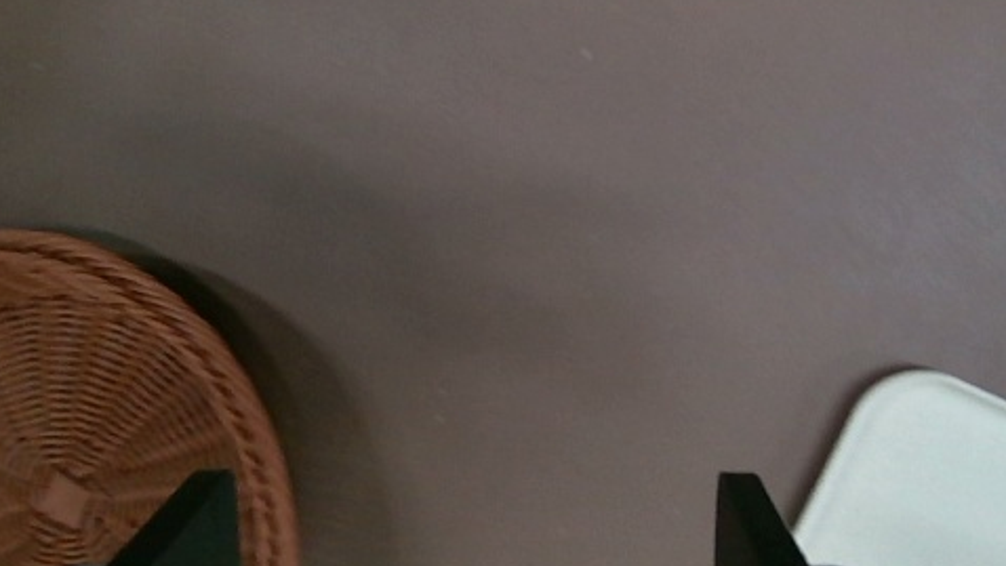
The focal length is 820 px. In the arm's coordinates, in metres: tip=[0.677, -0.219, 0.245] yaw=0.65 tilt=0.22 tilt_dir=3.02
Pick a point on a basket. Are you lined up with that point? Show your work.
Basket: at (49, 392)
Going straight down, the gripper lands at: (596, 317)
Offset right in the picture ≈ -0.292 m
Offset up in the picture ≈ -0.041 m
Picture right, in the arm's axes = (cos(yaw), sin(yaw)) = (cos(0.65), sin(0.65)) = (0.796, 0.605)
Picture up, in the arm's axes = (-sin(yaw), cos(yaw)) = (-0.605, 0.796)
Move = offset right × picture right + offset up × picture up = -0.292 × (0.796, 0.605) + (-0.041) × (-0.605, 0.796) = (-0.208, -0.209) m
Goal = tip + move = (0.677, -0.219) + (-0.208, -0.209) = (0.469, -0.428) m
Distance to move = √((-0.208)² + (-0.209)²) = 0.295 m
Lined up (within 0.02 m)? 0.295 ≥ 0.02, so no
